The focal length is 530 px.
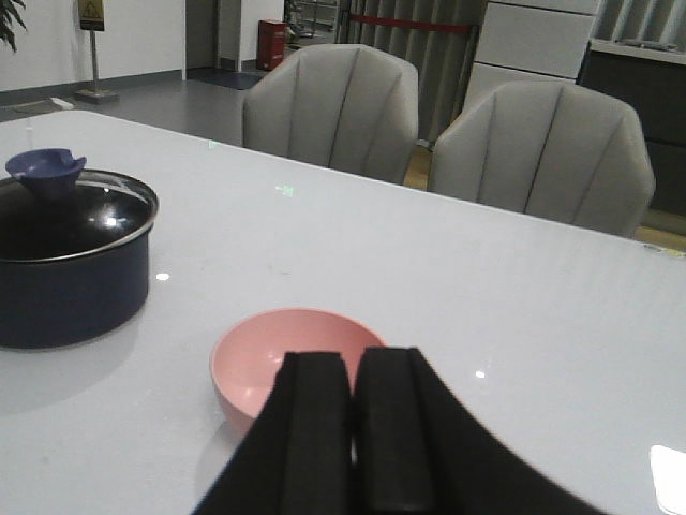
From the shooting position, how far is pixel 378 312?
564mm

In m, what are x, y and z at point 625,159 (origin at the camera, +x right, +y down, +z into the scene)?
(0.618, -0.186, 1.153)

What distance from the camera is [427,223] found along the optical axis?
801mm

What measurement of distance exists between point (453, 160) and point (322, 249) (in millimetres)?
674

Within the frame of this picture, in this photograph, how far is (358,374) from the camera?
0.354ft

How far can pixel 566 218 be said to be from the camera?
125.5 cm

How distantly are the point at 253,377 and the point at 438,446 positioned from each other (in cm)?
34.9

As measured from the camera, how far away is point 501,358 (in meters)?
0.52

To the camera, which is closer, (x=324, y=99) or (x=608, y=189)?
(x=608, y=189)

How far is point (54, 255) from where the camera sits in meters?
0.41

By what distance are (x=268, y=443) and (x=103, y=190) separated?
1.627ft

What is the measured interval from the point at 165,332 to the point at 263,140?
3.339ft

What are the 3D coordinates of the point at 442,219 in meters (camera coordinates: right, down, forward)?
(0.159, -0.040, 0.821)

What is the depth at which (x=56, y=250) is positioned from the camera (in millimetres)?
418

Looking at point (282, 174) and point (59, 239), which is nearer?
point (59, 239)

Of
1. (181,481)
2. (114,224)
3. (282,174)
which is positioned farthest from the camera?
(282,174)

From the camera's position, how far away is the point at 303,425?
8.7cm

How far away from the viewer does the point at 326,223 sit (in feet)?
2.48

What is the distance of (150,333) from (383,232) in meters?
0.37

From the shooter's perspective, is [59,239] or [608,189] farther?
[608,189]

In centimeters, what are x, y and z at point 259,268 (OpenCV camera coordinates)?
(-9.3, 2.8, 61.4)

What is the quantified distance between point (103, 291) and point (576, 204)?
1.10 meters

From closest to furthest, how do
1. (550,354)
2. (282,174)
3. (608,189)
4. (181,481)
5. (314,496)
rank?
(314,496), (181,481), (550,354), (282,174), (608,189)
